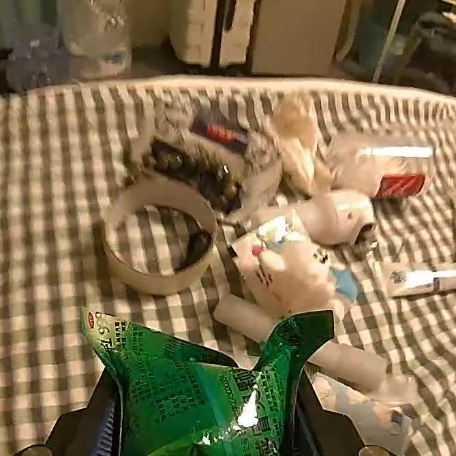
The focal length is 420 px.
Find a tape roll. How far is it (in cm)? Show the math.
Location: (156, 190)
Edges: (127, 285), (191, 187)
Size in the image = √((191 − 127)² + (285 − 187)²) = 117 px
Physical size ≈ 8.7 cm
Depth = focal length × physical size ÷ size in the image = 420 × 8.7 ÷ 117 = 31.2 cm
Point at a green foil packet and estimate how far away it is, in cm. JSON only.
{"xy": [209, 424], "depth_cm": 8.8}
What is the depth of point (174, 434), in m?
0.09
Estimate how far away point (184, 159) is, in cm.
33.3
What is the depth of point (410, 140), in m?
0.34
